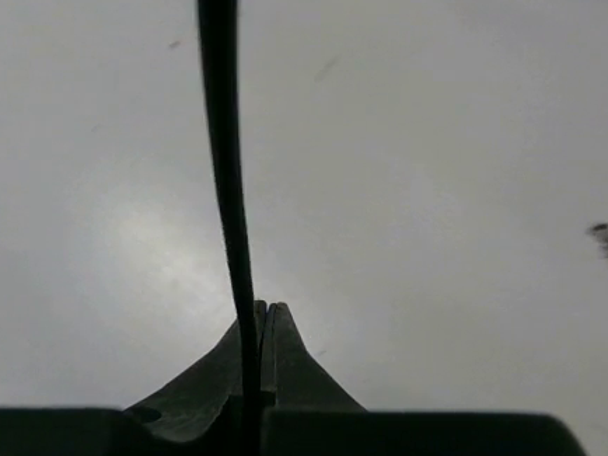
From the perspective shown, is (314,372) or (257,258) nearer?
(314,372)

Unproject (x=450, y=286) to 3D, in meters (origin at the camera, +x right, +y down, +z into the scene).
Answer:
(0.071, 0.029, 0.268)

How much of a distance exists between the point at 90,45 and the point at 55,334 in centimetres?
17.1

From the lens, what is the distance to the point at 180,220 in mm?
284

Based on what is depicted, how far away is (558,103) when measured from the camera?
300 millimetres

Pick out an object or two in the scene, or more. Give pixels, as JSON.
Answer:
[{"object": "cord", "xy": [224, 124]}]

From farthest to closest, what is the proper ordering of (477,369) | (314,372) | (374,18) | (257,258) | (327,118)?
(374,18) → (327,118) → (257,258) → (477,369) → (314,372)

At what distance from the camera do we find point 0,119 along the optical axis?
31.0 cm

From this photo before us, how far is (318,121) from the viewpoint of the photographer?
0.301 metres

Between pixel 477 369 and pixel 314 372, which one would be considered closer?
pixel 314 372

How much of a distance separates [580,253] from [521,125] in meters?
0.074

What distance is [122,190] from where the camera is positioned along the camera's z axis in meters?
0.292

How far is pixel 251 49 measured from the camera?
319 mm

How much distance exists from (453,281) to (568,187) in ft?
0.258

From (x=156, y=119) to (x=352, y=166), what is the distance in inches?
4.41

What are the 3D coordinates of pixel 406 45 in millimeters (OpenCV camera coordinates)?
(58, -103, 316)

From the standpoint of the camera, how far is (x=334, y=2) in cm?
32.8

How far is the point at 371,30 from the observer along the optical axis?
1.050 feet
